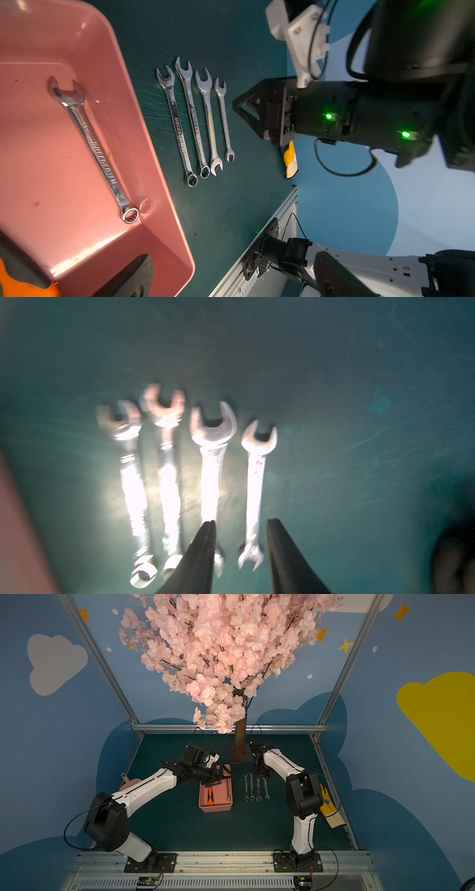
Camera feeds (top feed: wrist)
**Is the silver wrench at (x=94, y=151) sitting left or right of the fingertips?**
left

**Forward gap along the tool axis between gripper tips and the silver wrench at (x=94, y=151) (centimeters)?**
9.1

